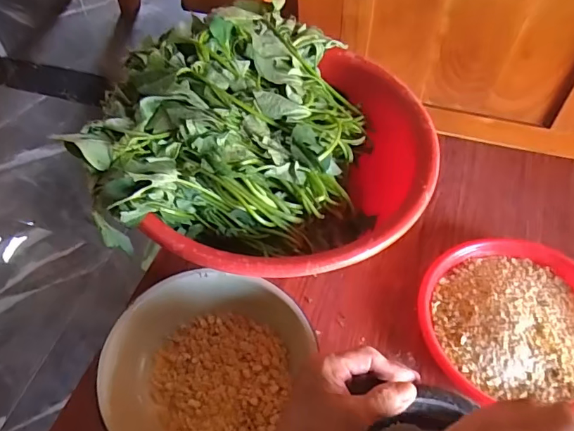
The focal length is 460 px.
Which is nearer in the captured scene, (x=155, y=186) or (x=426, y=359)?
(x=155, y=186)

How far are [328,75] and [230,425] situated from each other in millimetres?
431

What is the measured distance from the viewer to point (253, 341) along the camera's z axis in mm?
460

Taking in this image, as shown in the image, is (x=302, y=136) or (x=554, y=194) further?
(x=554, y=194)

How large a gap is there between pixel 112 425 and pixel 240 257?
173 mm

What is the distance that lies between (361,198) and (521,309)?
8.46 inches

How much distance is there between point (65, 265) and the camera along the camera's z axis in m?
1.008

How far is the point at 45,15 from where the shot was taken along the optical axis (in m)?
1.575

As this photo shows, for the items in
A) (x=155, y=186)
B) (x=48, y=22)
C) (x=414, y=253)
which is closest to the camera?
(x=155, y=186)

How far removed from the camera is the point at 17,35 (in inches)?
60.91

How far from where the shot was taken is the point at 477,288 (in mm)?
507

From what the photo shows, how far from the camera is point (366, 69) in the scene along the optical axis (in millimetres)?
585

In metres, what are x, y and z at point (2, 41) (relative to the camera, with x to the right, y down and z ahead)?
(-0.948, -0.580, 1.527)

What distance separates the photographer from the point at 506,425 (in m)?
0.217

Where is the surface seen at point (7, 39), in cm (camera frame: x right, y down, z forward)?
(-93.4, -58.5, 153.1)

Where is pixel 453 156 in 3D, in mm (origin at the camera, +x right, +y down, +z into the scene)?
(227, -80, 647)

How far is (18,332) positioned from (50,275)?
0.143m

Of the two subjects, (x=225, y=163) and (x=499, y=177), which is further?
(x=499, y=177)

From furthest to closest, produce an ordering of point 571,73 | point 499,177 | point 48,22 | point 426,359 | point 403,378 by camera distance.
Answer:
1. point 48,22
2. point 571,73
3. point 499,177
4. point 426,359
5. point 403,378

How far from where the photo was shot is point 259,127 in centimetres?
49.0

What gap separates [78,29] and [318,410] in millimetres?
1717

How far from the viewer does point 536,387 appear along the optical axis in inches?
17.40

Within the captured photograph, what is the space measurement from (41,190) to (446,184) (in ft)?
3.220
